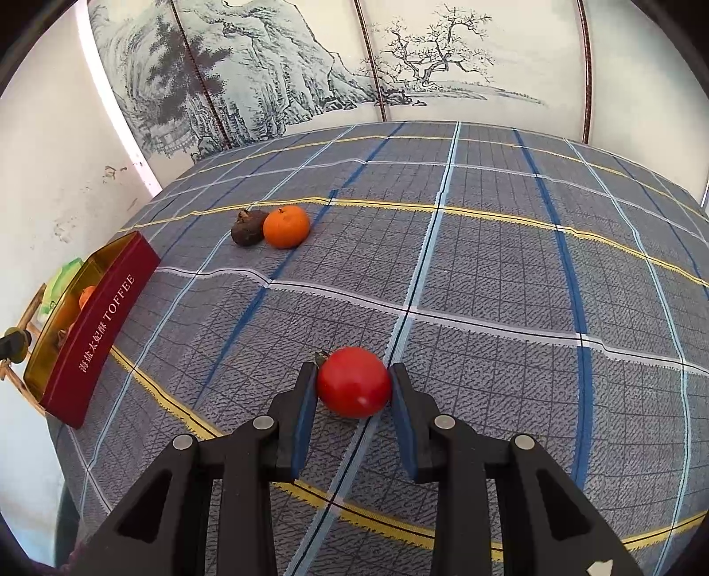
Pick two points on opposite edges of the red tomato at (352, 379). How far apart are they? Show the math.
Actual size ~ 3.1 cm
Opposite edges: (352, 346), (354, 419)
Size in the image = sqrt((354 - 352)**2 + (419 - 346)**2) = 73 px
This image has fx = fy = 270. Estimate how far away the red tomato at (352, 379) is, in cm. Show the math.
Distance from the camera = focal length * actual size / size in the image = 270 * 3.1 / 73 = 11.5 cm
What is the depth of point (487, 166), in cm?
25.7
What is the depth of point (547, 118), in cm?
37.5
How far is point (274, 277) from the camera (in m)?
0.20
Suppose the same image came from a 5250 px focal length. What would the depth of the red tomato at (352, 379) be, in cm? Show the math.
Distance from the camera = focal length * actual size / size in the image = 5250 * 3.1 / 73 = 222.9 cm
